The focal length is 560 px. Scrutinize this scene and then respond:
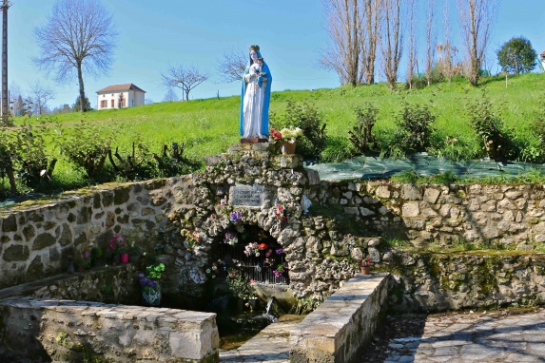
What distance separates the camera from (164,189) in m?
9.55

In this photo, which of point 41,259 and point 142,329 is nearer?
point 142,329

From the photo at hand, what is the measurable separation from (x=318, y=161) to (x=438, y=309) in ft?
13.9

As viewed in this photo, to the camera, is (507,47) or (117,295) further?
(507,47)

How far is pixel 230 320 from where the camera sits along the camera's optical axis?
8.53m

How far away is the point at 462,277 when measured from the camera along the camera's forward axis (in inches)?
306

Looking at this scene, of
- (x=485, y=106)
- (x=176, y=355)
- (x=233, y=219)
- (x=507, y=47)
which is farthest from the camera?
(x=507, y=47)

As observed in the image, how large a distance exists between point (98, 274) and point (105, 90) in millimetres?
73557

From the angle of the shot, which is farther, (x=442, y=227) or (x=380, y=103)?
(x=380, y=103)

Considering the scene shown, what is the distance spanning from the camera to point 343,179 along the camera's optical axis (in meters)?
9.73

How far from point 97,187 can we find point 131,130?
679 cm

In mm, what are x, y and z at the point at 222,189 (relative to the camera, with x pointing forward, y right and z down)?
(9261, -835, 135)

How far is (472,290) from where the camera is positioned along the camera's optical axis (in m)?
7.76

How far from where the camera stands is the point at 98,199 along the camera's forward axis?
28.4 feet

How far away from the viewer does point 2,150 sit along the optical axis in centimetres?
905

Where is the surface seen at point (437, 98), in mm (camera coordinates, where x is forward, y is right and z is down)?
(15716, 4671, -2348)

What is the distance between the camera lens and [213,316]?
5475mm

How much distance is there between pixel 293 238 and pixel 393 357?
2.98 m

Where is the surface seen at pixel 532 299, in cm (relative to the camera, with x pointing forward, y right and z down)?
(762, 357, 163)

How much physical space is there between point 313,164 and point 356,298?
475 centimetres

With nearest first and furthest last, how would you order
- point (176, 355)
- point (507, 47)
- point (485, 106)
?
point (176, 355), point (485, 106), point (507, 47)

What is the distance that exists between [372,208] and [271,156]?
1.96 metres

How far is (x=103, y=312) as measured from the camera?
18.6ft
